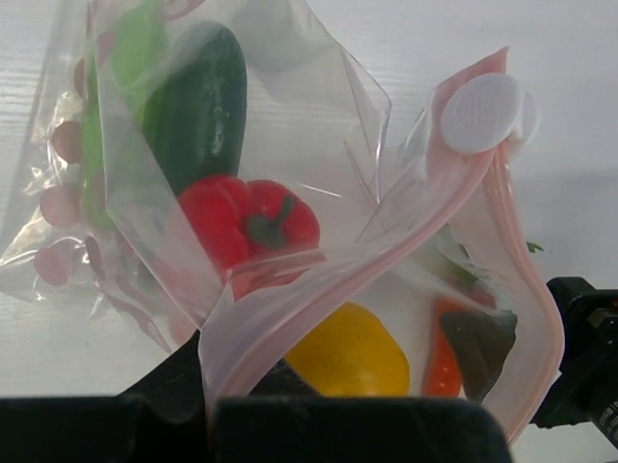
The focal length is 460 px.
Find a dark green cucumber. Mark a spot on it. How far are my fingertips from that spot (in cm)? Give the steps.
Where the fingertips would meet: pixel (234, 312), depth ≈ 14.9 cm
Dark green cucumber: pixel (195, 113), depth ≈ 29.0 cm
Ahead = object depth - fingertip depth = 29.0 - 14.9 = 14.1 cm
Right of the fingertips ≈ -3.0 cm
Down from the fingertips ≈ -10.9 cm
Total distance = √(ahead² + right² + down²) = √(14.1² + (-3.0)² + (-10.9)²) = 18.1 cm
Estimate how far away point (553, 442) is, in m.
0.46
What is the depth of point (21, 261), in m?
0.30
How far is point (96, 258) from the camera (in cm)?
30.8
